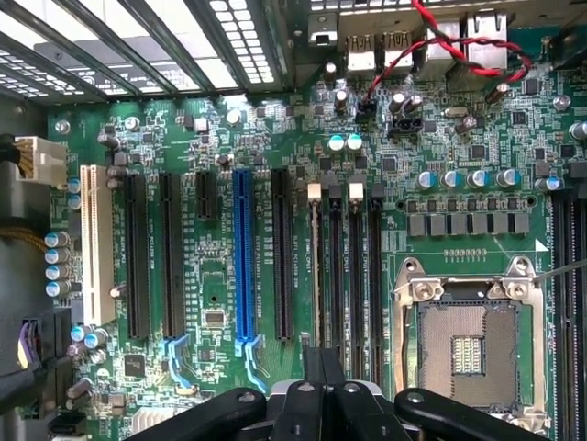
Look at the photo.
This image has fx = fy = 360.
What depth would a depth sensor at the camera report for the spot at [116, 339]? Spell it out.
Two hundred five millimetres
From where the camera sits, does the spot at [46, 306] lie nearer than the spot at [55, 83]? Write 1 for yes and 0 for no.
0
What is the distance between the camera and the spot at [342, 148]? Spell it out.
One hundred eighty-seven millimetres
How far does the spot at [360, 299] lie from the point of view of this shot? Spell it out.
One hundred ninety-two millimetres
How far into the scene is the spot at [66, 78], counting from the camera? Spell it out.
One hundred seventy-three millimetres
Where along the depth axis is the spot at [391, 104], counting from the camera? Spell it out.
One hundred eighty-seven millimetres
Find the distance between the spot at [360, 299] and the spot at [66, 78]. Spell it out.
One hundred eighty-four millimetres
